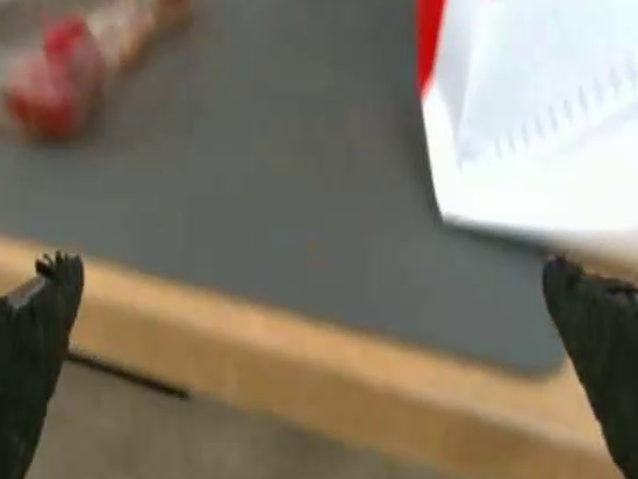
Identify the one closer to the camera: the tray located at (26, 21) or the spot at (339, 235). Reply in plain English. Pretty sure it's the spot at (339, 235).
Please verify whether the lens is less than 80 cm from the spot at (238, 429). Nope
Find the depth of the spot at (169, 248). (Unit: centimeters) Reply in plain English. It's 20.4 cm away.
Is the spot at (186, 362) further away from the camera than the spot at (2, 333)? Yep
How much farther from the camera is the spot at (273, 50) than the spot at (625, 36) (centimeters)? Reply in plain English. 15.1 cm behind.
